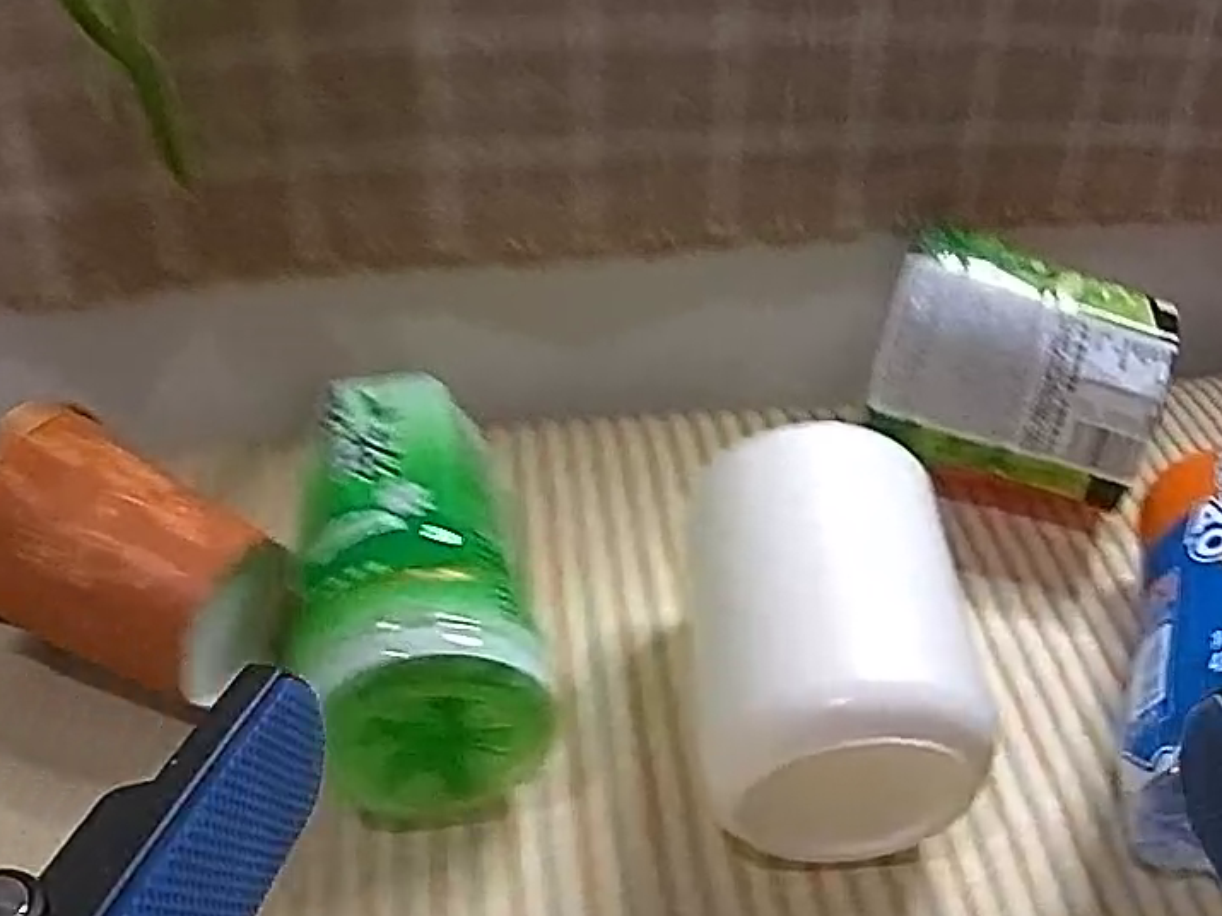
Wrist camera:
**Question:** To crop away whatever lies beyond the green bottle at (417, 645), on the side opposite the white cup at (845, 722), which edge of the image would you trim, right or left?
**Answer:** left

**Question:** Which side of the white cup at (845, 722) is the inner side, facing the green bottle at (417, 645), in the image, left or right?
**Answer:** left

